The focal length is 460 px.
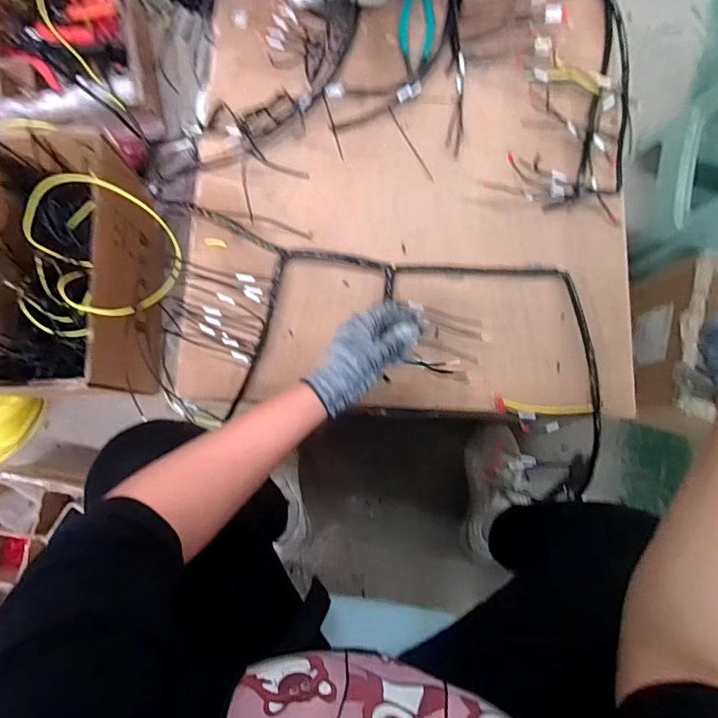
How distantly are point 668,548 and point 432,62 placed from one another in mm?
670

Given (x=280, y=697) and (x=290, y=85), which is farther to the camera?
(x=290, y=85)

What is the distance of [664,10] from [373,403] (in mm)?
1185

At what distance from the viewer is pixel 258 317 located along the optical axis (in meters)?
0.59

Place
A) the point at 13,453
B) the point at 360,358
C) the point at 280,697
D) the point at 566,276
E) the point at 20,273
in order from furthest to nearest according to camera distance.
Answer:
the point at 13,453 → the point at 20,273 → the point at 566,276 → the point at 360,358 → the point at 280,697

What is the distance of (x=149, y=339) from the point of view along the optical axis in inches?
27.24

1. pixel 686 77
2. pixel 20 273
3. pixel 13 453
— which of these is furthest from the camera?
pixel 686 77

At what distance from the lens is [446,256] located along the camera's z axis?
0.63 m

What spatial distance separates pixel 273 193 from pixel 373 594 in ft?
2.30

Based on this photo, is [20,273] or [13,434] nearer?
[20,273]

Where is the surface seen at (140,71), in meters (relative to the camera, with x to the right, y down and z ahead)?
(-0.428, -0.562, 0.895)

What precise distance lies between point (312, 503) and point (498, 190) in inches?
24.28

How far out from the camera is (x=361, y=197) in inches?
25.38

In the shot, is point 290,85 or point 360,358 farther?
point 290,85

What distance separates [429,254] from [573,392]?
26.4cm

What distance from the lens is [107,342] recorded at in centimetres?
66.2

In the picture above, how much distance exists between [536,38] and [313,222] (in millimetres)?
405

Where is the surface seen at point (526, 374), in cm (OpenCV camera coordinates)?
(22.4, 2.0, 61.1)

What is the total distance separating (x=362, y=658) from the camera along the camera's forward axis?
0.32 meters

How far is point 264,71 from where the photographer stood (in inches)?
25.83

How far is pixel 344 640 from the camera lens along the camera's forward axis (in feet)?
1.91

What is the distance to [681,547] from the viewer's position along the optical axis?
0.36m

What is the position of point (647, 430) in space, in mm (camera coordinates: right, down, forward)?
(576, 143, 913)
